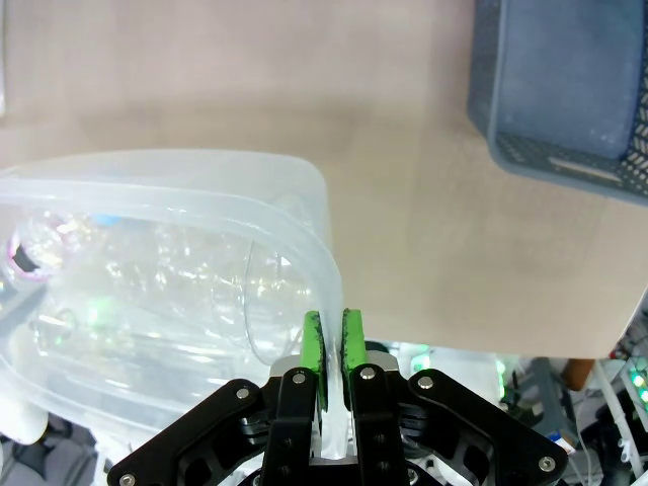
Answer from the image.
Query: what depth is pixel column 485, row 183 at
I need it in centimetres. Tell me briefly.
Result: Pixel column 485, row 183 sits about 35.2 centimetres away.
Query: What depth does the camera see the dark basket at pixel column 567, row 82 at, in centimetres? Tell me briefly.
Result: Around 28.3 centimetres.
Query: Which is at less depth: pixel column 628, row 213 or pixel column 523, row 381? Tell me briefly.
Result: I'd say pixel column 628, row 213.
